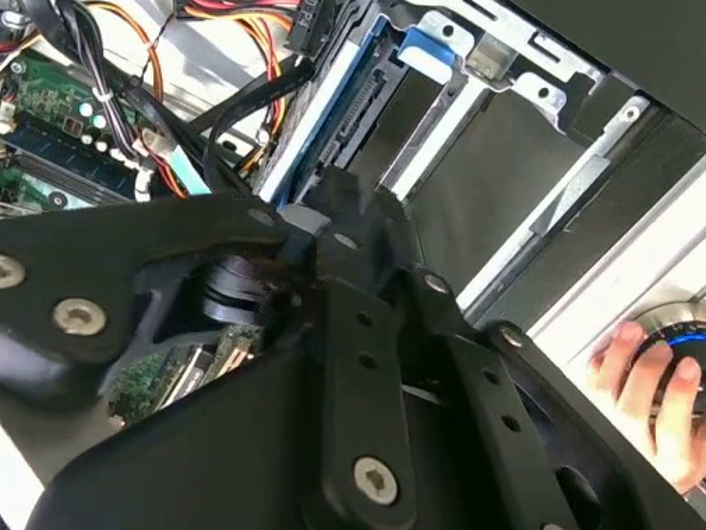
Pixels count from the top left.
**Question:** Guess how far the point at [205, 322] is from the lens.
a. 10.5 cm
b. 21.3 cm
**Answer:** a. 10.5 cm

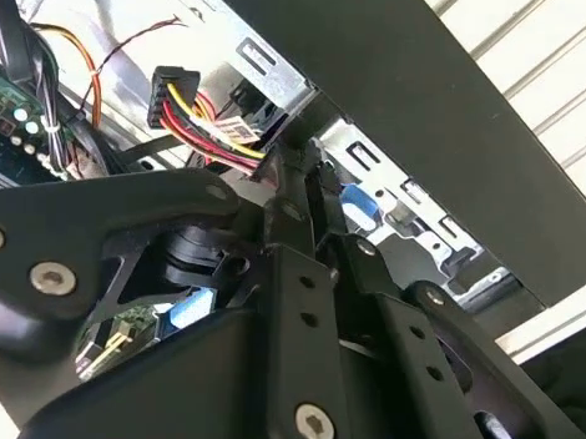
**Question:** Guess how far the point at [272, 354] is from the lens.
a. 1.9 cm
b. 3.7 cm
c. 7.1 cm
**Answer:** c. 7.1 cm

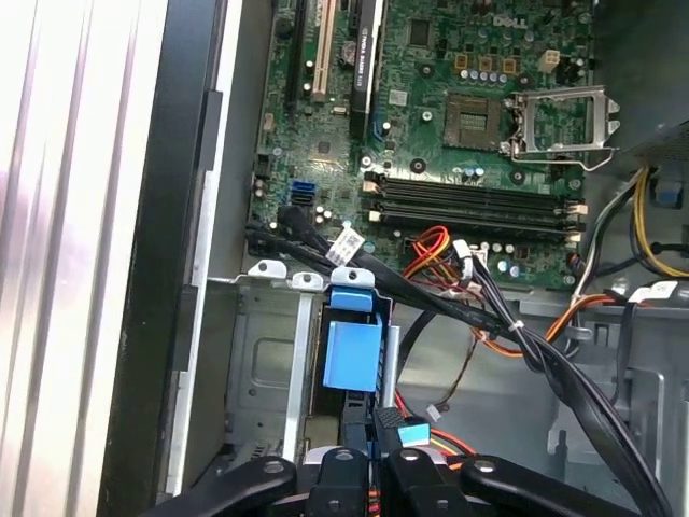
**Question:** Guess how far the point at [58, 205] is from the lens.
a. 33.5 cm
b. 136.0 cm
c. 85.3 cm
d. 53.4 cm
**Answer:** a. 33.5 cm

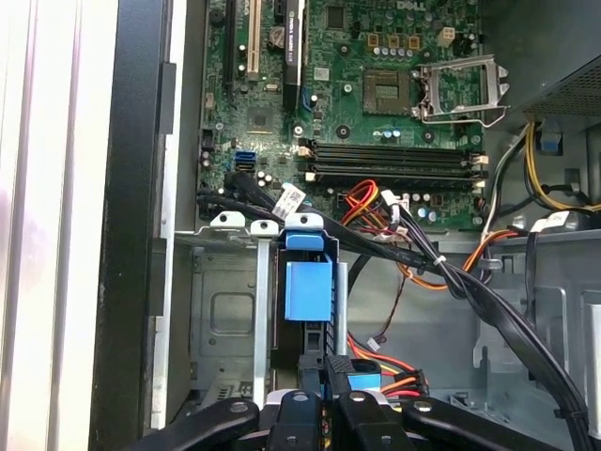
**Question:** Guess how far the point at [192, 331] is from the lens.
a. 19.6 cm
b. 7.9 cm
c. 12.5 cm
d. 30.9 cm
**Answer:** d. 30.9 cm

